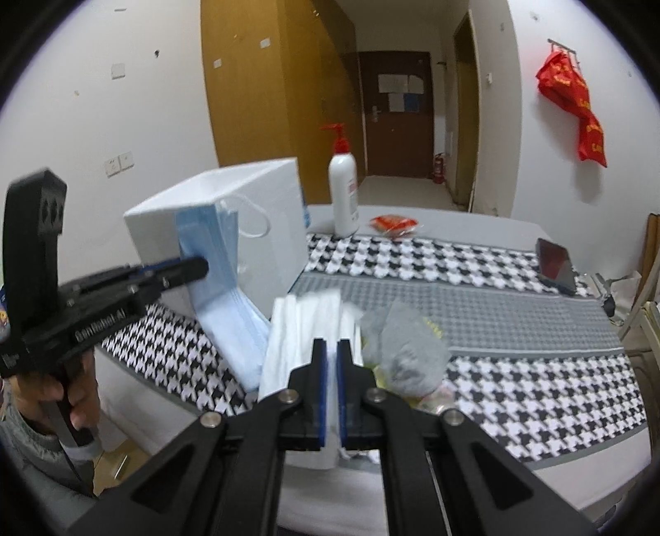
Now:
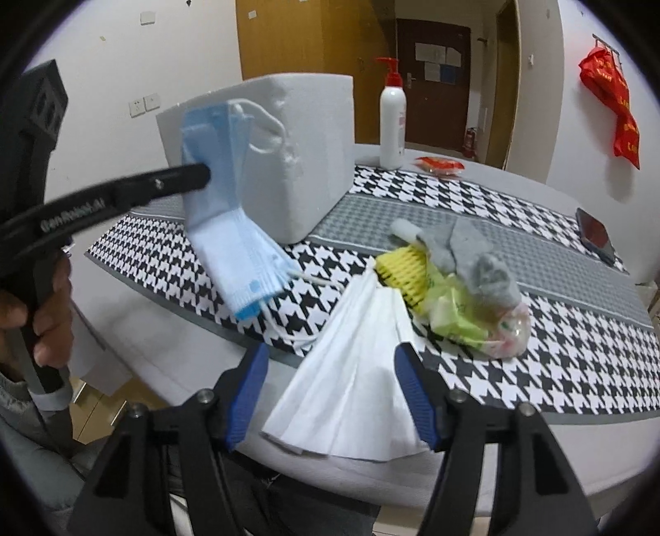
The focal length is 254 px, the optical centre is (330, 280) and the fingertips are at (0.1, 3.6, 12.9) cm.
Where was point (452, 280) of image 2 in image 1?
[377, 373]
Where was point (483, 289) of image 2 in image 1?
[397, 384]
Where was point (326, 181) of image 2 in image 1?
[277, 273]
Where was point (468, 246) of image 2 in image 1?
[397, 334]
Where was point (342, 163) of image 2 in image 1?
[291, 249]
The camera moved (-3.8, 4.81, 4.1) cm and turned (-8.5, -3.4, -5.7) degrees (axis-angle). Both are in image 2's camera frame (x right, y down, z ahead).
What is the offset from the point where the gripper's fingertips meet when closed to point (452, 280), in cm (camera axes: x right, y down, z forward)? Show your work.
Same point in image 1: (377, 373)
Lens distortion: too large to triangulate
Depth ≈ 15.0 cm
Right of the camera ≈ 7.9 cm
Down from the camera ≈ 0.0 cm
Offset = (right, down, depth) - fingertips = (7.9, 0.0, 15.0) - (0.1, 3.6, 12.9) = (7.8, -3.6, 2.1) cm
Between the fingers? no
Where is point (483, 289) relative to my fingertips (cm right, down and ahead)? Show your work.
Same point in image 1: (397, 384)
Lens distortion: too large to triangulate
Depth ≈ 12.7 cm
Right of the camera ≈ 8.8 cm
Down from the camera ≈ 0.5 cm
Offset = (right, down, depth) - fingertips = (8.8, 0.5, 12.7) - (0.1, 3.6, 12.9) = (8.7, -3.1, -0.2) cm
Between the fingers? no
